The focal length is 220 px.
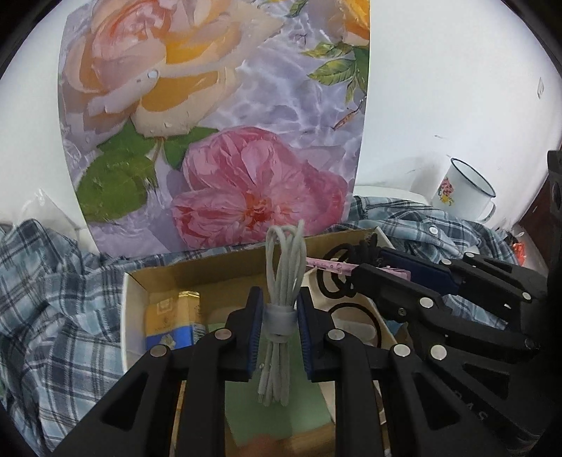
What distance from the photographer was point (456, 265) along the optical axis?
3.77 inches

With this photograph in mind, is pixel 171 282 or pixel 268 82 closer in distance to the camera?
pixel 268 82

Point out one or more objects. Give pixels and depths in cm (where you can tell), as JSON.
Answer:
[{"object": "pale green flat sheet", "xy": [258, 407], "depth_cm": 10.7}, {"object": "bundled pale grey cable", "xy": [281, 298]}, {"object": "large floral-print board", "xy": [217, 123], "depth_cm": 15.0}, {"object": "open brown cardboard box", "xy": [224, 267], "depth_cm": 17.5}]

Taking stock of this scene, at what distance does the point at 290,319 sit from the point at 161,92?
0.597ft

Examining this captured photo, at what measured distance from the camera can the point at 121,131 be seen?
5.00 inches

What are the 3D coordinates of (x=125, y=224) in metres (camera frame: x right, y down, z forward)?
(-0.155, -0.012, 0.175)

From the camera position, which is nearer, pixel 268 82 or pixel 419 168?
pixel 268 82

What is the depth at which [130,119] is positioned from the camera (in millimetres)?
124

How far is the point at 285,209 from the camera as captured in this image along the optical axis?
21.2 centimetres

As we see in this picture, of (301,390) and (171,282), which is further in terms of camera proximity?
(171,282)

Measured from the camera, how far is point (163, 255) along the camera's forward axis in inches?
8.08

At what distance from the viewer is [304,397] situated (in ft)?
0.383

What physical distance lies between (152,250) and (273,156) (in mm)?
156

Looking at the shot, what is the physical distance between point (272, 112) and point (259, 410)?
0.718 feet

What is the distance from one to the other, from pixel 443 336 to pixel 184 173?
0.204 meters

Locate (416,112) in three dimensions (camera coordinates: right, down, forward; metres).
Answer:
(0.210, -0.192, 0.243)

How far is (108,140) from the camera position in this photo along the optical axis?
0.127 m

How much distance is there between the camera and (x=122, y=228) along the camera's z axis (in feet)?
0.576
